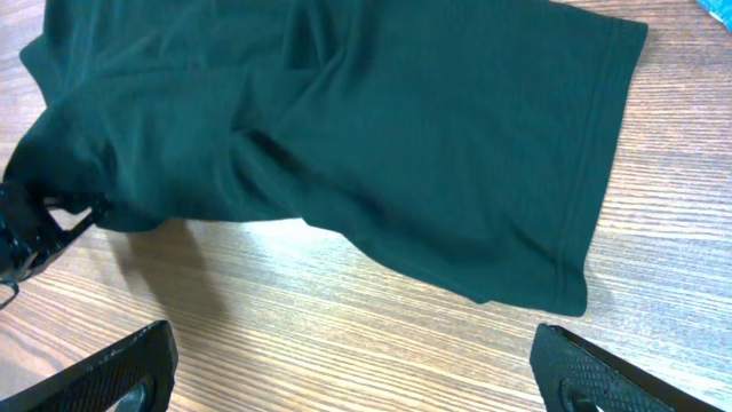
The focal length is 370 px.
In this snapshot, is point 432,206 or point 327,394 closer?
point 432,206

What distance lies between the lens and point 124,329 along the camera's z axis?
41.9 cm

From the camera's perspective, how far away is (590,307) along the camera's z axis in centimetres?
23.9

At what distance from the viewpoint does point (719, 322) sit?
214 mm

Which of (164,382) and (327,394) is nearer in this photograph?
(164,382)

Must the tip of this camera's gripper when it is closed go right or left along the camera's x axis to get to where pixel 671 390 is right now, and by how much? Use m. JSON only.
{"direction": "right", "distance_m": 0.052}

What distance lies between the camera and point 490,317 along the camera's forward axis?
0.263 m

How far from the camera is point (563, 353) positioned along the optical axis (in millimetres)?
82

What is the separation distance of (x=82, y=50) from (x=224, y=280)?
0.980ft

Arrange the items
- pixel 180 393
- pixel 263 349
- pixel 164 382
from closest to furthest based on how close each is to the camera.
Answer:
1. pixel 164 382
2. pixel 263 349
3. pixel 180 393

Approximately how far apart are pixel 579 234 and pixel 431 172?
0.105m

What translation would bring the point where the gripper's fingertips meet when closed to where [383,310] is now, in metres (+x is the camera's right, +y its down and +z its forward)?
(0.017, 0.049, 0.199)

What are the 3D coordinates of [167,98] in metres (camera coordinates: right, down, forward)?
(-0.185, -0.101, 0.350)

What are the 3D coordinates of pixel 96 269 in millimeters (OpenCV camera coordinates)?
(-313, 76, 432)

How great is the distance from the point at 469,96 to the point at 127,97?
12.94 inches

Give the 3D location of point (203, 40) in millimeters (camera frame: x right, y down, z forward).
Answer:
(-144, -148, 332)

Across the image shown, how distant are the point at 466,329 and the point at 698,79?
0.209 metres

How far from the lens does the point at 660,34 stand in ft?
0.714

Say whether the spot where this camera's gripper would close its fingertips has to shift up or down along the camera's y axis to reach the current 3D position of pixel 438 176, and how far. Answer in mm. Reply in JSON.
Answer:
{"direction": "up", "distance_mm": 55}

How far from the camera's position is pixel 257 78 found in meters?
0.315

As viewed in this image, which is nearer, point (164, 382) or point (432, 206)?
point (164, 382)

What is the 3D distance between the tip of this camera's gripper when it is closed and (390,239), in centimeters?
18.2

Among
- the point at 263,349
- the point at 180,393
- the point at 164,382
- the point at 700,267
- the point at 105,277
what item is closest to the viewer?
the point at 164,382

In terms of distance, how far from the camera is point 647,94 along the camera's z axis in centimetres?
22.1

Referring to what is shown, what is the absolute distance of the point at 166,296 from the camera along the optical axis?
15.30 inches

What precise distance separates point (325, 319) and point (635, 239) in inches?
9.11

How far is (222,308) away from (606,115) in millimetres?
352
